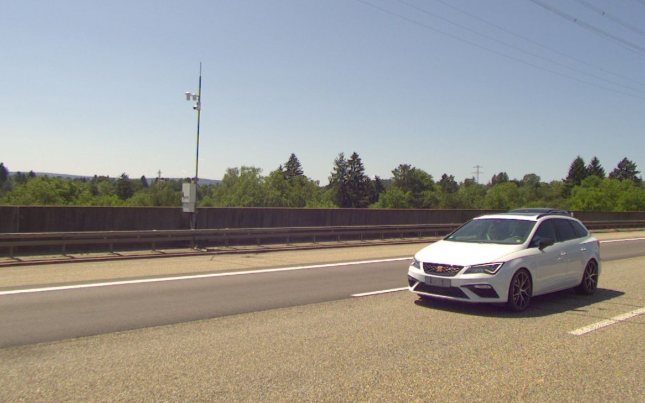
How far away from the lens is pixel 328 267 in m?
13.5

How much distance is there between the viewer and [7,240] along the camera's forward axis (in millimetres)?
13329

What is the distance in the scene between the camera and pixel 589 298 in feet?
31.2

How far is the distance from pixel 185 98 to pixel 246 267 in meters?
7.01

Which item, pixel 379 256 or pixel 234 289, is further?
pixel 379 256

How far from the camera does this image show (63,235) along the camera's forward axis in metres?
14.2

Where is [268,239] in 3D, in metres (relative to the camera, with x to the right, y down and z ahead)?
(-2.04, 1.38, 20.53)

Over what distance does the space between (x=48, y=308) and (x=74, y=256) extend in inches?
288

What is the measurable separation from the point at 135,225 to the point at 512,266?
483 inches

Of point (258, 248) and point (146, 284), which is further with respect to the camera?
point (258, 248)

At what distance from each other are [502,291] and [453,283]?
0.67 metres

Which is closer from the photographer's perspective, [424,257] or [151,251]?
[424,257]

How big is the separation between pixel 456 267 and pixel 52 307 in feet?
19.6

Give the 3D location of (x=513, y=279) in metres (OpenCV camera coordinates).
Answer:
(2.72, 1.08, 8.05)

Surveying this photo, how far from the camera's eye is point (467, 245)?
28.8ft

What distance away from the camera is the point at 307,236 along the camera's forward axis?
21.9 metres

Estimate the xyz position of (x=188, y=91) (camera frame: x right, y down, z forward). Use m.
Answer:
(-4.42, -3.49, 17.91)

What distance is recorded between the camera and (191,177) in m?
17.9

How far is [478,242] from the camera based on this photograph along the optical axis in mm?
8816

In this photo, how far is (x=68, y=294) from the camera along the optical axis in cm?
898

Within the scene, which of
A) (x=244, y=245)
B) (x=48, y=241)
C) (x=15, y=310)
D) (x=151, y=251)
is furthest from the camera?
(x=244, y=245)

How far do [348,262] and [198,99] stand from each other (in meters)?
7.44

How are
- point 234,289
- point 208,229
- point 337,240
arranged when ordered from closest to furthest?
point 234,289
point 208,229
point 337,240
